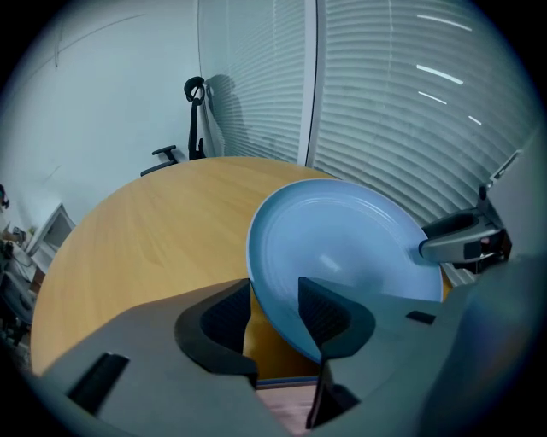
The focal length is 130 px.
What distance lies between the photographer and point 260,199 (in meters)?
0.223

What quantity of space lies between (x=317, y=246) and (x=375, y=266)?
7.7 cm

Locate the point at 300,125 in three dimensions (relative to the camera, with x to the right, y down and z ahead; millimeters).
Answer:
(85, -281, 344)

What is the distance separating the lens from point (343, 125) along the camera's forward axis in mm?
254

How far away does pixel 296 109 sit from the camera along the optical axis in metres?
0.323

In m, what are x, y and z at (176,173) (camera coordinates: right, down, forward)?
(-0.281, -0.127, 0.316)

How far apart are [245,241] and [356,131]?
332 mm

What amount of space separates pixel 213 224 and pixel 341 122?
1.182 feet

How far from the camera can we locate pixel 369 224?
148mm

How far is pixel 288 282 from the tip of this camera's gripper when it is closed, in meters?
0.010

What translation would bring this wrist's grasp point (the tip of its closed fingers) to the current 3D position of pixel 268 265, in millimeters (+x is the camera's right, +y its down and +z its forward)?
(-12, -9, 6)

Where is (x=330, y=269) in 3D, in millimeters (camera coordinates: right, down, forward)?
(61, 56, 125)

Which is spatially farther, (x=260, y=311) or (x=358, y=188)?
(x=358, y=188)

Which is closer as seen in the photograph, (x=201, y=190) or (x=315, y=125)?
(x=201, y=190)

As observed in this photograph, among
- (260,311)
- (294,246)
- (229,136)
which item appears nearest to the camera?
(260,311)

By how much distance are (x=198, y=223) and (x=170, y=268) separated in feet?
0.252

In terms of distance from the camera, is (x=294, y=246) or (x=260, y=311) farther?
(x=294, y=246)

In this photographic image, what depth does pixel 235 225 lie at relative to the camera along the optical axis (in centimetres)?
17.9

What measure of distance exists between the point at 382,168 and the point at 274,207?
273 mm

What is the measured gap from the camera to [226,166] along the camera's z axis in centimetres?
33.4

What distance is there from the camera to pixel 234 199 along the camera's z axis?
0.224m

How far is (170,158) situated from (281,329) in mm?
1595

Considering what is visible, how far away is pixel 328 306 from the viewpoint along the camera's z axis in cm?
6.1

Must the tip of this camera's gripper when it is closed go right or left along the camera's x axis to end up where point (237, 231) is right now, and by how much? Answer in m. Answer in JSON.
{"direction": "left", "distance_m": 0.056}

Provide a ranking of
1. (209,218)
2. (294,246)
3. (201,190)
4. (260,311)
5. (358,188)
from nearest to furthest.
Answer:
(260,311) < (294,246) < (358,188) < (209,218) < (201,190)

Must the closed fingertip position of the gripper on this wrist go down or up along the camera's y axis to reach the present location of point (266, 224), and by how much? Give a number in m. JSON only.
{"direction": "up", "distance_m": 0.046}

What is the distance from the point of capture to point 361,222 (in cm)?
15.0
